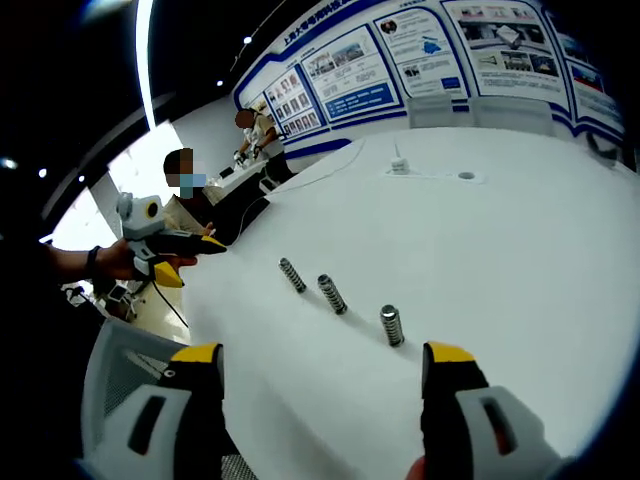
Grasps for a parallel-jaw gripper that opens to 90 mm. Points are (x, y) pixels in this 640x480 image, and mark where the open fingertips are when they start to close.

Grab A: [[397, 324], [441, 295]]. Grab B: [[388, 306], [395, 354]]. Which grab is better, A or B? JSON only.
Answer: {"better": "B", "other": "finger_hits_object"}

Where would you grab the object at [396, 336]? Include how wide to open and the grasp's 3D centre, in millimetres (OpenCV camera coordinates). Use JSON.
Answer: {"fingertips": [[366, 320], [421, 339]], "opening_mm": 57, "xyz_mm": [61, 73, 171]}

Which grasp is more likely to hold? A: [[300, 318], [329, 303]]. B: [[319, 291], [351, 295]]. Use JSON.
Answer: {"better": "B", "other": "finger_hits_object"}

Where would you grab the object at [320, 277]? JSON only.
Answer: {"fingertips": [[318, 305], [347, 288]]}

